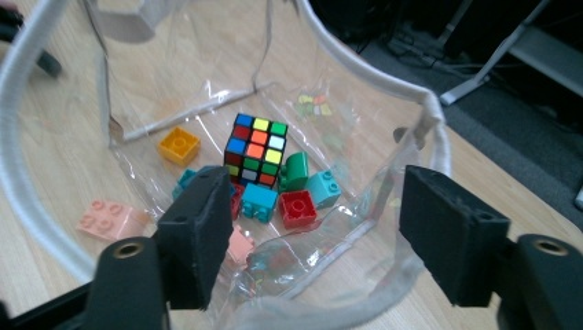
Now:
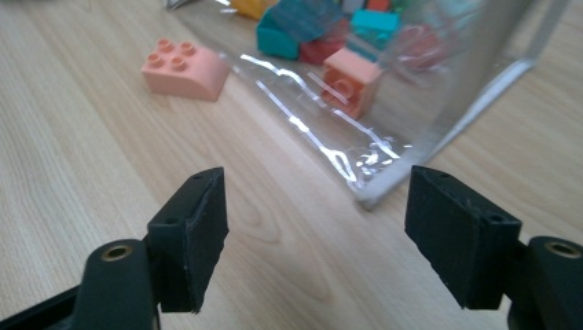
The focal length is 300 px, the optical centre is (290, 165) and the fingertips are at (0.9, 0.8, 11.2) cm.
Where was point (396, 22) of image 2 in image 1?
[274, 201]
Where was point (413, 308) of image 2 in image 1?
out of view
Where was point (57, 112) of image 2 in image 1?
out of view
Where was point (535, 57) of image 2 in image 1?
[376, 219]
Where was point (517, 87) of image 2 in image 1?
[359, 242]
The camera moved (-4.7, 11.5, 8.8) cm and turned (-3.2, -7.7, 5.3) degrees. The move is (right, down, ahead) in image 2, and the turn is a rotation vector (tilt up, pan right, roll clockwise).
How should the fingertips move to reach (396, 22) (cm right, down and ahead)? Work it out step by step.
Same point in image 1: (274, 201)
Lens distortion: small
Without the rotation = (274, 201) rotated by (3.2, 7.7, -5.3) degrees = (317, 184)
Parallax in y = 184 − 22 = 162 px
Pixels from centre = 184 − 165 = 19 px
Depth = (focal length × move down − pixels from centre × move ahead) ÷ parallax = (300 × 11.5 − 19 × 8.8) ÷ 162 = (3450 − 167.2) ÷ 162 = 3282.8 ÷ 162 = 20.3 cm
Right of the camera = (x − centre x) × depth ÷ focal length = (396 − 290) × 20.3 ÷ 300 = 7.2 cm
Down from the camera = (y − centre y) × depth ÷ focal length = (22 − 165) × 20.3 ÷ 300 = -9.7 cm
From the fingertips = (right, down, depth) − fingertips = (7.2, -9.7, 20.3) − (0.9, 0.8, 11.2) = (6.3, -10.5, 9.1) cm
Would closing now pinch that exact spot? no
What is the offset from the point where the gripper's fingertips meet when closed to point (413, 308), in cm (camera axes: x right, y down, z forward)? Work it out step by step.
Same point in image 1: out of view, so can't triangulate
Estimated depth ≈ 13.9 cm
Right of the camera = (x − centre x) × depth ÷ focal length = (413 − 290) × 13.9 ÷ 300 = 5.7 cm
Down from the camera = (y − centre y) × depth ÷ focal length = (308 − 165) × 13.9 ÷ 300 = 6.6 cm
From the fingertips = (right, down, depth) − fingertips = (5.7, 6.6, 13.9) − (0.9, 0.8, 11.2) = (4.8, 5.8, 2.7) cm
Would closing now pinch that exact spot? no
